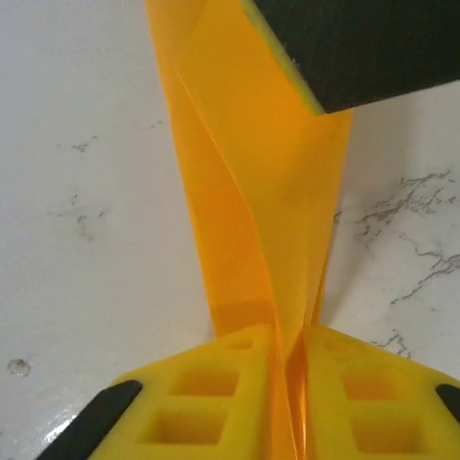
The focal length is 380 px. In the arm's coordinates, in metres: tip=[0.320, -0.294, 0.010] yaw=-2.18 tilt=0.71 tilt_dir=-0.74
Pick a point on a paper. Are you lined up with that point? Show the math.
Paper: pixel (258, 192)
Spot straight below the gripper: (289, 345)
Gap right in the picture ≈ -0.010 m
Gap up in the picture ≈ 0.038 m
Picture right, in the arm's axes = (cos(yaw), sin(yaw)) = (cos(-2.18), sin(-2.18)) = (-0.572, -0.820)
Picture up, in the arm's axes = (-sin(yaw), cos(yaw)) = (0.820, -0.572)
Move = gap right × picture right + gap up × picture up = -0.010 × (-0.572, -0.820) + 0.038 × (0.820, -0.572) = (0.037, -0.014) m
Goal = tip + move = (0.320, -0.294) + (0.037, -0.014) = (0.357, -0.308) m
Length of the move = √(0.037² + (-0.014)²) = 0.040 m
Lined up (within 0.02 m)? 0.040 ≥ 0.02, so no
